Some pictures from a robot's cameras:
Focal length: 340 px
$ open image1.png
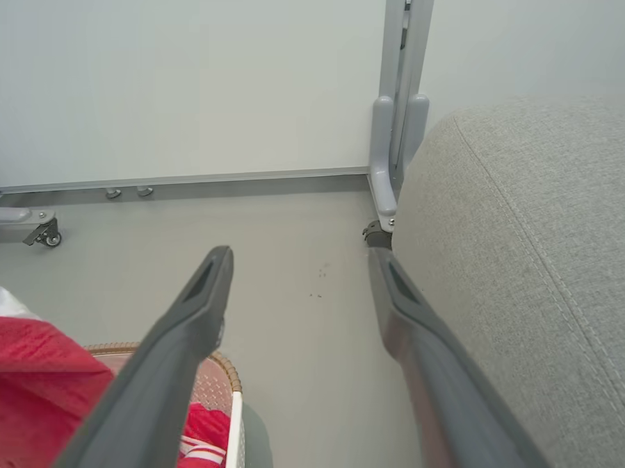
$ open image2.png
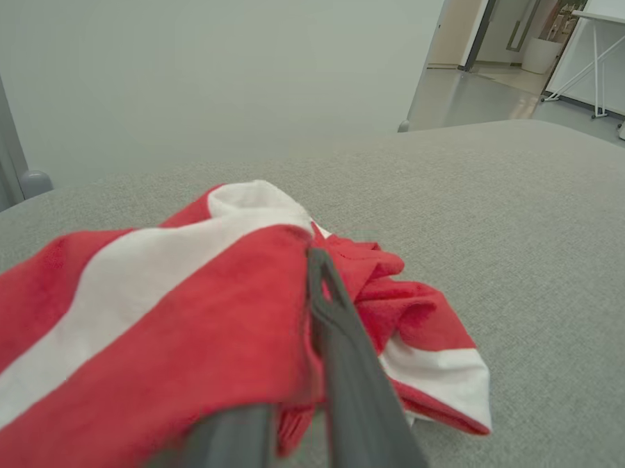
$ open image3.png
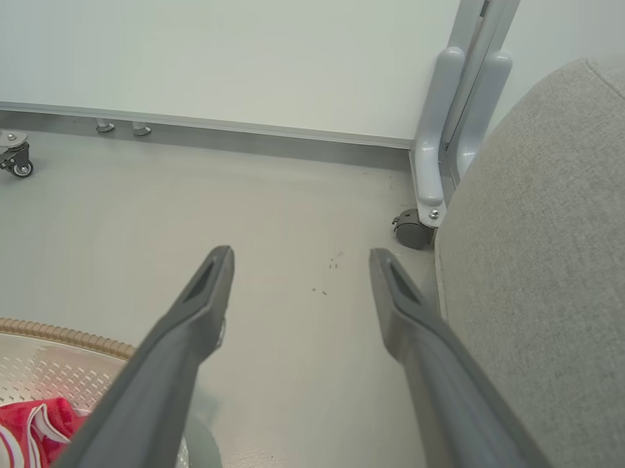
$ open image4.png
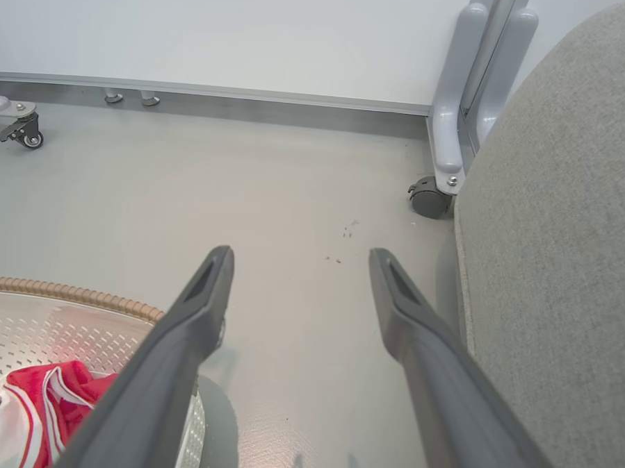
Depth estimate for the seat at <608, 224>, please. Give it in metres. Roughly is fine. 0.17
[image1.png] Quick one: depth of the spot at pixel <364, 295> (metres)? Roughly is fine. 0.61
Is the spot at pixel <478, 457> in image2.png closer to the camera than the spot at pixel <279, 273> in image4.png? Yes
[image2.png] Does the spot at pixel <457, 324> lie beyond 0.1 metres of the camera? Yes
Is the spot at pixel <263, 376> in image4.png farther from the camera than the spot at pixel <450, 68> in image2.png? No
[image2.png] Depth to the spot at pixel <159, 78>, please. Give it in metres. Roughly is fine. 0.54
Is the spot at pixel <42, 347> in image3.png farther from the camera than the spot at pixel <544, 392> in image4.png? Yes
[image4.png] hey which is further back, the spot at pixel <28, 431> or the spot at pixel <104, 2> spot at pixel <104, 2>
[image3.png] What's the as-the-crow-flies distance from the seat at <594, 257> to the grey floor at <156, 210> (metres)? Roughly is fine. 0.57
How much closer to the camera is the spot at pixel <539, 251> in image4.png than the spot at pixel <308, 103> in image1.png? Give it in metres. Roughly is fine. 0.46
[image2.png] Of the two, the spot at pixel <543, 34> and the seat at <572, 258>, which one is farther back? spot at pixel <543, 34>
